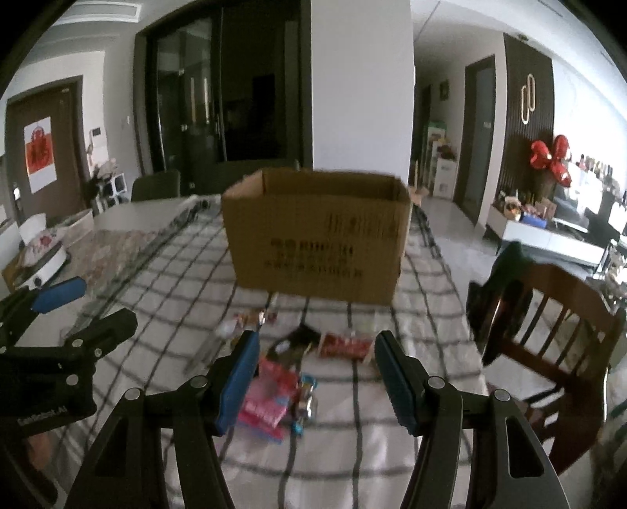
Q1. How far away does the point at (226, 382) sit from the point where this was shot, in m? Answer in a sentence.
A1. The estimated depth of the point at (226, 382) from the camera is 0.073m.

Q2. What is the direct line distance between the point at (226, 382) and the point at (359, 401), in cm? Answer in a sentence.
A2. The straight-line distance between the point at (226, 382) and the point at (359, 401) is 18.5cm.

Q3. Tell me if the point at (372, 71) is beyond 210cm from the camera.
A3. No

